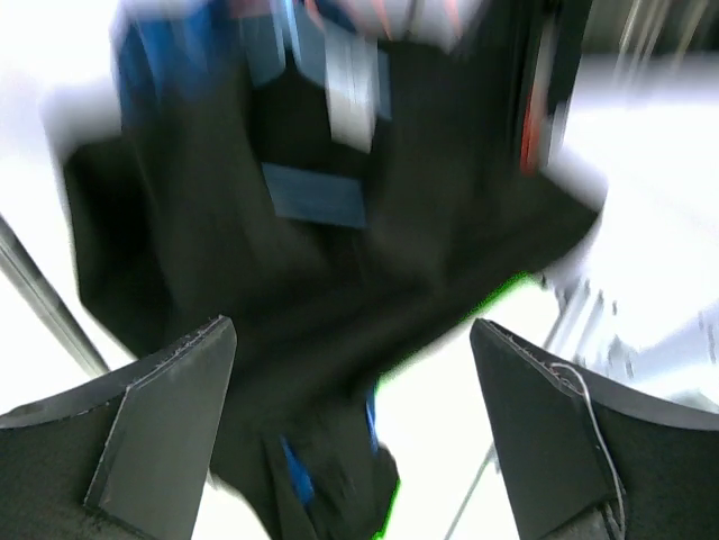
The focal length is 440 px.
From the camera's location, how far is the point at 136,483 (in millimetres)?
83

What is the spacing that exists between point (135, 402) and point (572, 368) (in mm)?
93

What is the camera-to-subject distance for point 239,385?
45.4 centimetres

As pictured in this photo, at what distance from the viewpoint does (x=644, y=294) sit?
77.0cm

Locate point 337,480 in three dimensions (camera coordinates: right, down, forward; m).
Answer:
(-0.028, 0.242, 0.511)

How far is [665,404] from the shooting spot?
0.259 ft

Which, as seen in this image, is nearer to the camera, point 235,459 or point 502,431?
point 502,431

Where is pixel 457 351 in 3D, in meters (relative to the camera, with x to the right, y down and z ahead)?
(0.155, 0.124, 0.702)

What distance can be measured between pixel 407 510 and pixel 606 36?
54.4 centimetres

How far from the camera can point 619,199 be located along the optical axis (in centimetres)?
69.2

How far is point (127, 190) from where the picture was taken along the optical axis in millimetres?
402

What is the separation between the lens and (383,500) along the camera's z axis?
1.759ft

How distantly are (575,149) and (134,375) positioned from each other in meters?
0.73

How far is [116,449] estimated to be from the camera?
7.6cm

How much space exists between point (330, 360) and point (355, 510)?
0.699ft

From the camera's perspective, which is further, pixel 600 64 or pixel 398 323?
pixel 398 323

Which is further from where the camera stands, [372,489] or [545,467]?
[372,489]

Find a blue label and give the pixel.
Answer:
(316, 194)
